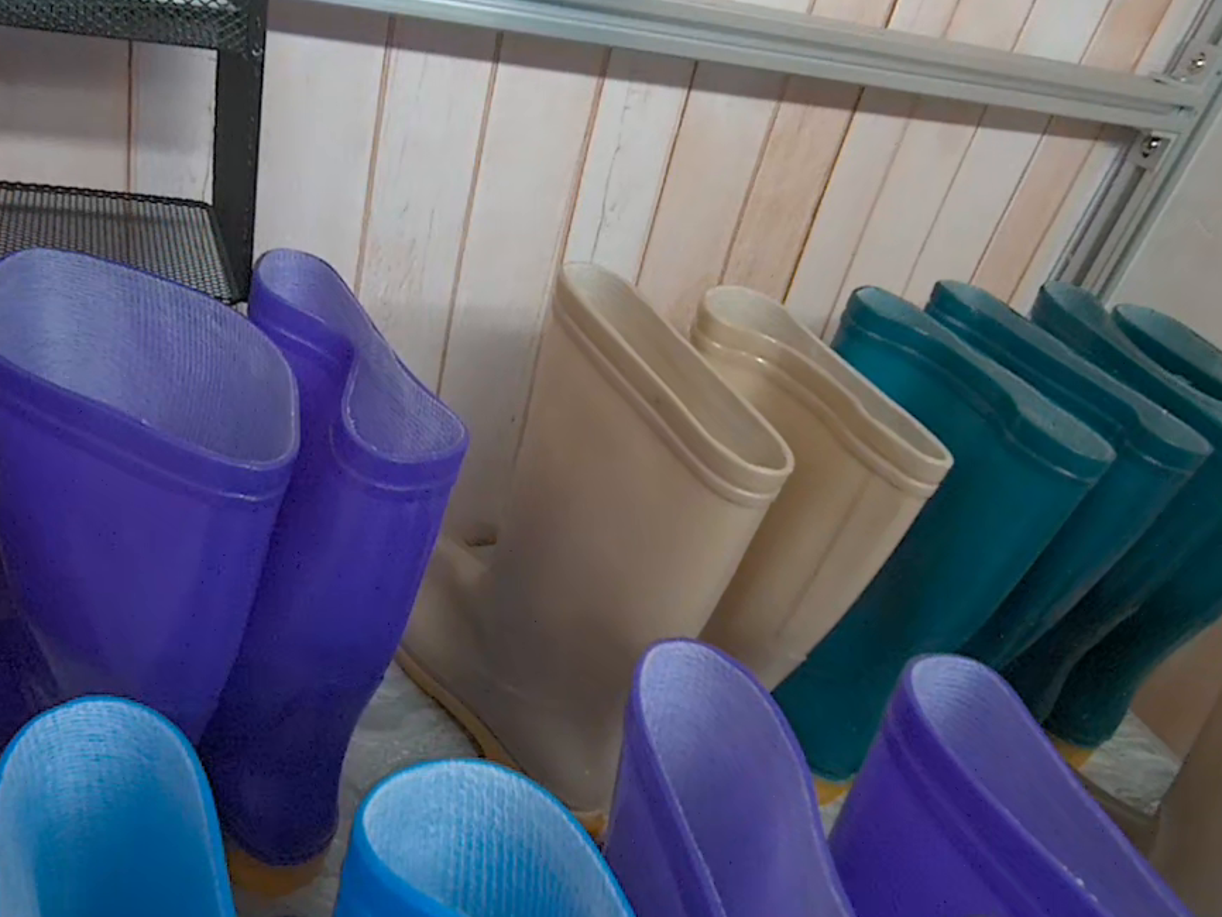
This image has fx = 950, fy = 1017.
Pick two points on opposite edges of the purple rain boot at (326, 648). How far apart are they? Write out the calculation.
True size ≈ 26.8 cm
Edges: (301, 883), (364, 312)
Apparent size = √((364 − 301)² + (883 − 312)²) = 574 px
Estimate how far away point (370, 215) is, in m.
0.590
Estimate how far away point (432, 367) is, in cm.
66.2
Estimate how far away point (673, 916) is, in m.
0.225
